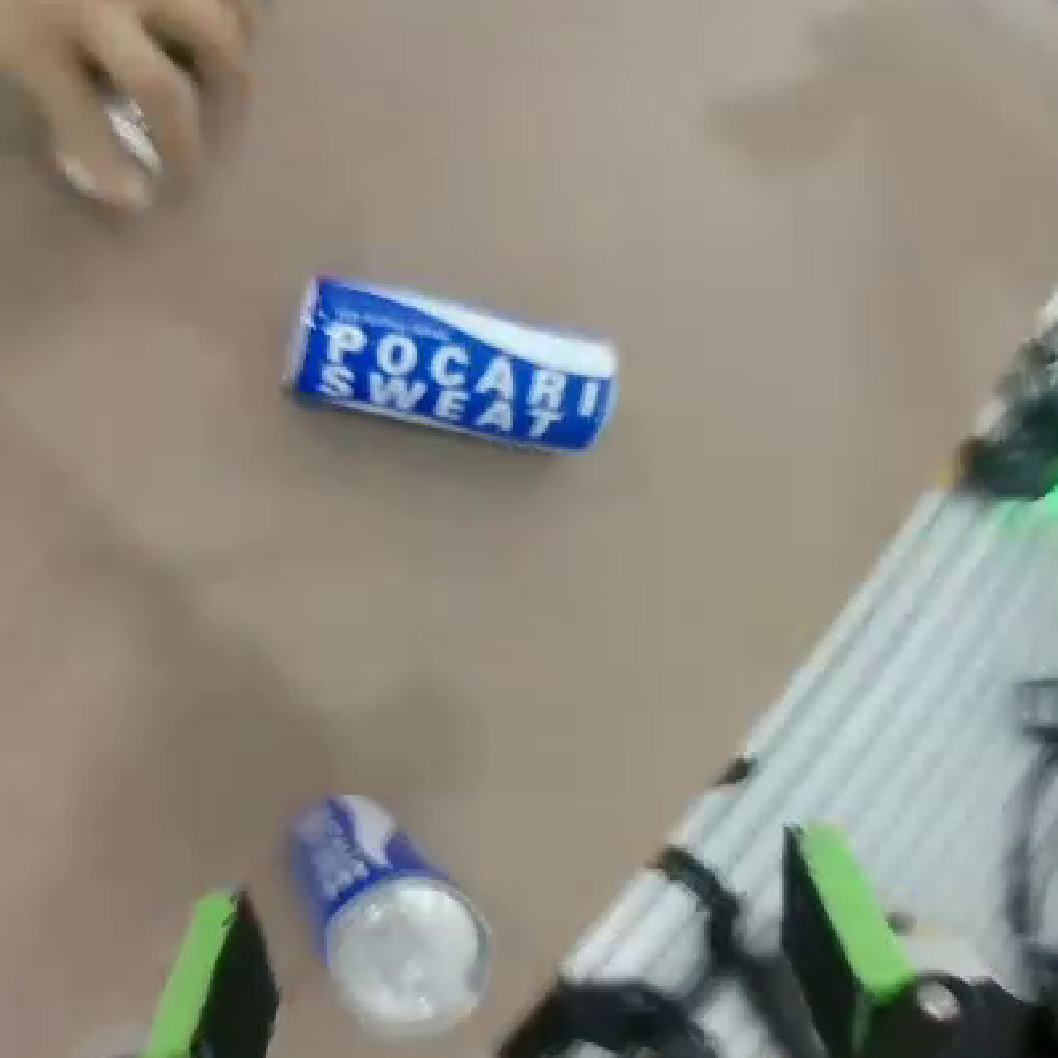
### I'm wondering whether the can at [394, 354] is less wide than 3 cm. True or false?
false

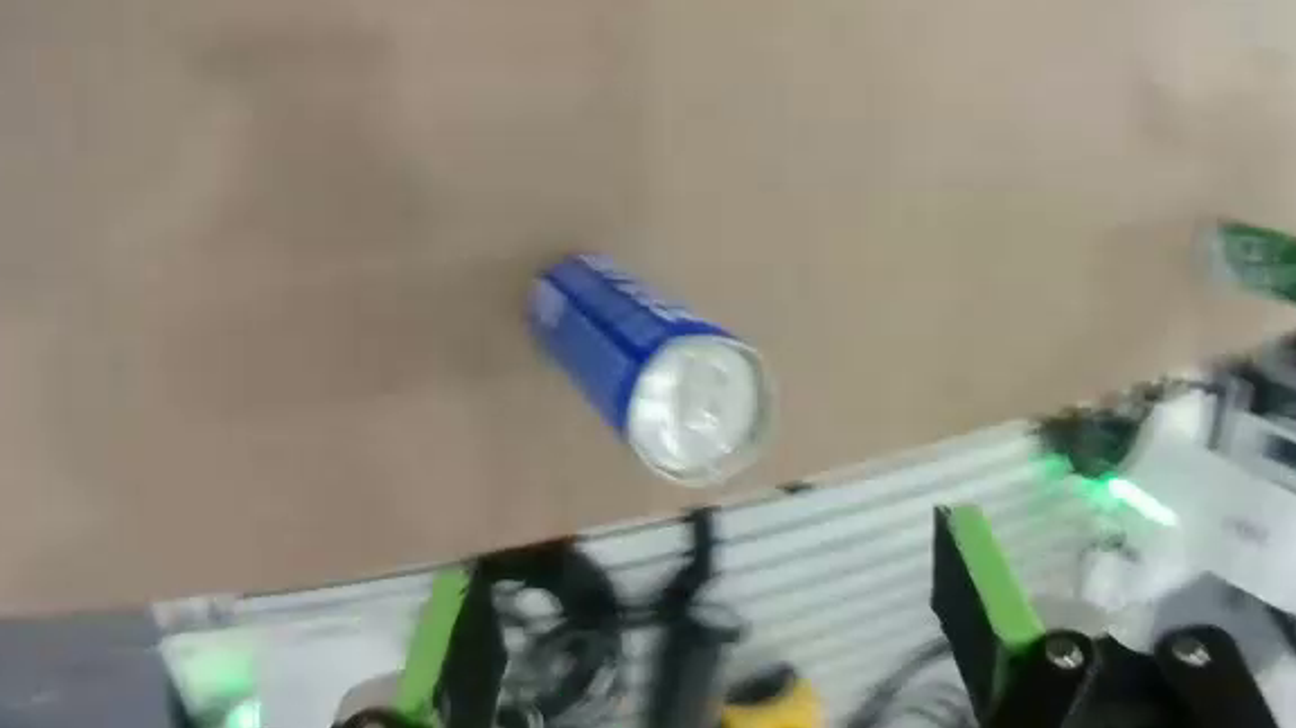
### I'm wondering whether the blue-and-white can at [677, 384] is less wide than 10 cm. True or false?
true

